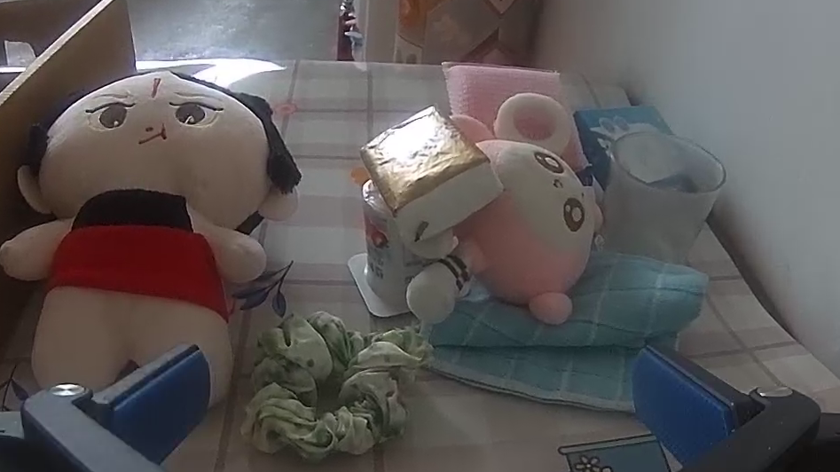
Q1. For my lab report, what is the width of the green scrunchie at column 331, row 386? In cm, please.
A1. 7.0 centimetres

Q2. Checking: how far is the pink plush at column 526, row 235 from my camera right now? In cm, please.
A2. 33.7 centimetres

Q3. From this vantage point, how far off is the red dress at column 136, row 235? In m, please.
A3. 0.297 metres

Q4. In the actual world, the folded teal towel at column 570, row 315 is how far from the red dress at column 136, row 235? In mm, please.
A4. 222 millimetres

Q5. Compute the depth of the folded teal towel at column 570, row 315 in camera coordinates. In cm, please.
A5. 33.5 centimetres

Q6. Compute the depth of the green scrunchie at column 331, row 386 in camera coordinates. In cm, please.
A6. 29.6 centimetres

